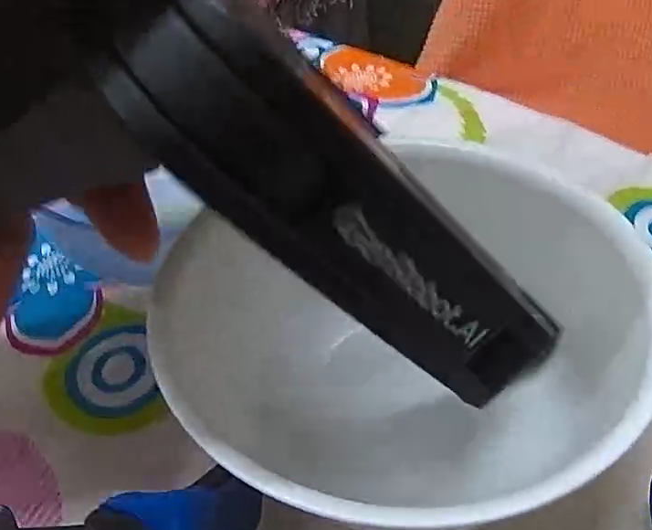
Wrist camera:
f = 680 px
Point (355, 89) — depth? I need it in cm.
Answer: 31
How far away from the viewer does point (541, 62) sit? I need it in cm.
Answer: 68
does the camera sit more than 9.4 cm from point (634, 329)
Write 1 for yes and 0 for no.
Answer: 1
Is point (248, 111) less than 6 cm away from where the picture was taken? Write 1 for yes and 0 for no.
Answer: 0
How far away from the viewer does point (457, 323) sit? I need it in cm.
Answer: 11
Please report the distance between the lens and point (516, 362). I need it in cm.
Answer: 12
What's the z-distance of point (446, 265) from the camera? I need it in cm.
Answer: 11
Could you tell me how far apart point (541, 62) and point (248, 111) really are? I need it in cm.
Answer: 67
